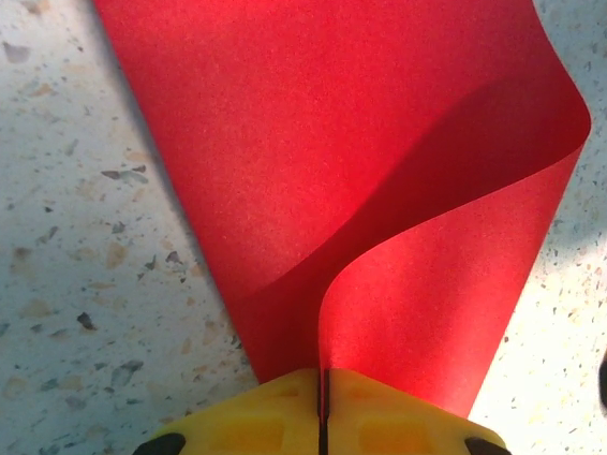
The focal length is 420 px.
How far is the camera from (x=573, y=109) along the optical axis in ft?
0.374

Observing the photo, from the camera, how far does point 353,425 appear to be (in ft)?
0.212

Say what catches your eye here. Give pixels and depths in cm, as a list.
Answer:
- speckled table (50, 249): 6.8 cm

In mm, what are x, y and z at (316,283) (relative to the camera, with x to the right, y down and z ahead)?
(3, 12, 87)

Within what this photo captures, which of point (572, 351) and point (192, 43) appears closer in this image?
point (192, 43)

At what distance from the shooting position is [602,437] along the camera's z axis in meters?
0.153

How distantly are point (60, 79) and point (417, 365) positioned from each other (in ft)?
0.304

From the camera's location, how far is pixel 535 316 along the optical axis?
12.4cm

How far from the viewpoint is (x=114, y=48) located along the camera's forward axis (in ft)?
0.219

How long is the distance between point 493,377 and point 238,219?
0.092 metres

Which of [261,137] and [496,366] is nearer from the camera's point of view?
[261,137]

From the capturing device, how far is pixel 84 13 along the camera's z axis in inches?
2.57

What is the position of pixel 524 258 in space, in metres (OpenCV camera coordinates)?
(0.062, 0.009, 0.113)

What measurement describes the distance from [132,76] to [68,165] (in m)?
0.018

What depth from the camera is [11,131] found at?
0.064 metres

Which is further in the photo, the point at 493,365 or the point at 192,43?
the point at 493,365

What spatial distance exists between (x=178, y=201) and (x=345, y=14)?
4.9 centimetres

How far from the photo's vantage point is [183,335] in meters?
0.080
